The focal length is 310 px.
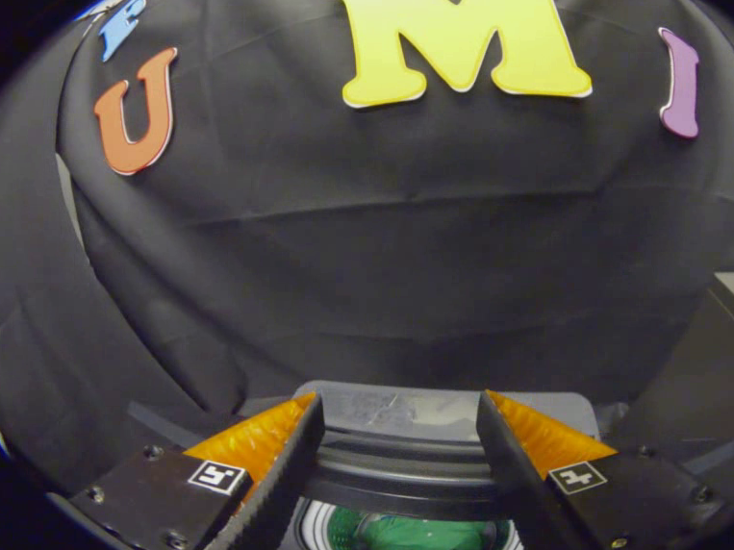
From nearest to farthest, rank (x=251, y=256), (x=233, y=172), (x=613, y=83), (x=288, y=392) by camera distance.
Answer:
(x=613, y=83), (x=233, y=172), (x=251, y=256), (x=288, y=392)

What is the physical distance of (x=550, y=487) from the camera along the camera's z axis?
56 mm

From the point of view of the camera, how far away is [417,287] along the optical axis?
56.4 centimetres

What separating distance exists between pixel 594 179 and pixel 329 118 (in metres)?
0.428

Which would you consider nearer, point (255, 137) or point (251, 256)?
point (255, 137)

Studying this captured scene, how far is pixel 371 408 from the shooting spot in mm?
299

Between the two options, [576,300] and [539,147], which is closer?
[539,147]

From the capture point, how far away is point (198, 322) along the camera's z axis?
773 mm

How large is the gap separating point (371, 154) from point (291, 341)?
53.4 cm

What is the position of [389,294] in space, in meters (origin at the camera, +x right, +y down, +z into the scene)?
(0.041, 0.043, 0.587)

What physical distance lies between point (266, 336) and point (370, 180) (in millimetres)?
514

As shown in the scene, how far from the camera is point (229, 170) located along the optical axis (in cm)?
48.8

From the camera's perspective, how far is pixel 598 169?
35.9 centimetres

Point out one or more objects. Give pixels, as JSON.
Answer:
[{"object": "green garment", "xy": [411, 544]}, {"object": "washing machine", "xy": [407, 471]}]

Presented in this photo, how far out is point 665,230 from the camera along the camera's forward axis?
37.4cm

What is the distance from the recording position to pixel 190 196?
53.5cm

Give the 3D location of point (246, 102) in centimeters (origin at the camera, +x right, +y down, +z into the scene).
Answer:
(-21.0, -32.3, 40.4)

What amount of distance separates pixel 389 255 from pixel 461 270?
0.130m
